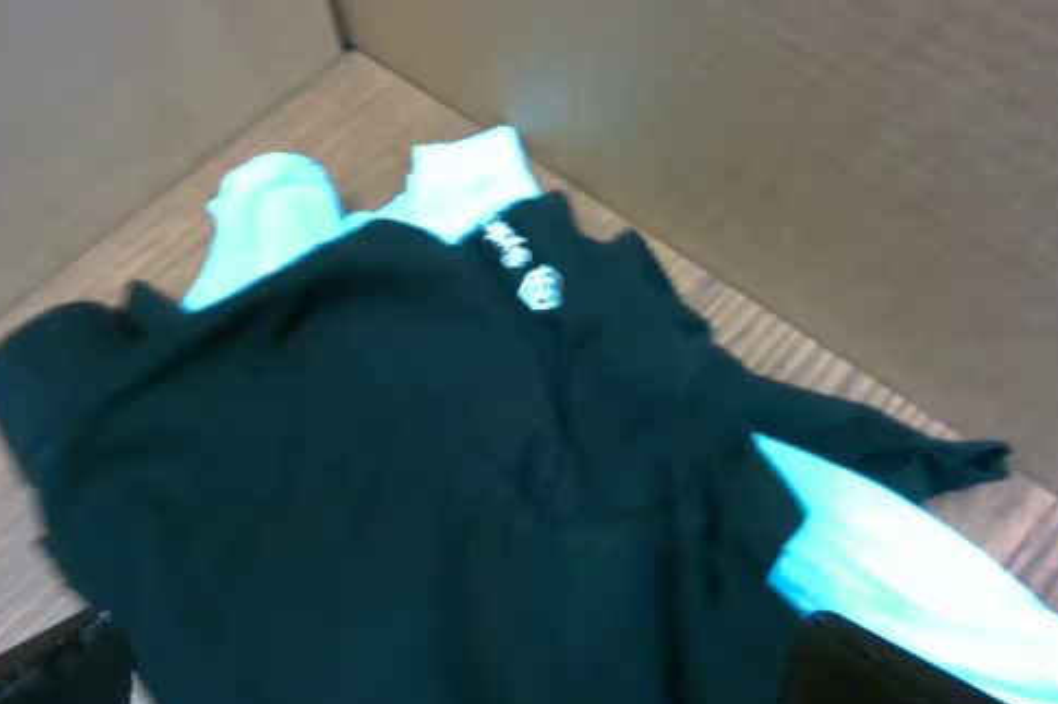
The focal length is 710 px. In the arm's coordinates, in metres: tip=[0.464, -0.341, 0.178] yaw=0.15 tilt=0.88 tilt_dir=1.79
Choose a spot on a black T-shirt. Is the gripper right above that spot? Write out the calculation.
Black T-shirt: at (422, 511)
Where the gripper would land: (499, 698)
Offset right in the image ~ -0.027 m
Offset up in the image ~ 0.064 m
Image right, in the arm's axes = (cos(yaw), sin(yaw)) = (cos(0.15), sin(0.15)) = (0.989, 0.149)
Image up, in the arm's axes = (-sin(yaw), cos(yaw)) = (-0.149, 0.989)
Move = offset right * image right + offset up * image up = -0.027 * (0.989, 0.149) + 0.064 * (-0.149, 0.989) = (-0.036, 0.059) m
Target = tip + move = (0.464, -0.341) + (-0.036, 0.059) = (0.428, -0.282) m
Length of the move = sqrt((-0.036)**2 + 0.059**2) = 0.069 m
Lined up (within 0.02 m)? 0.069 >= 0.02, so no
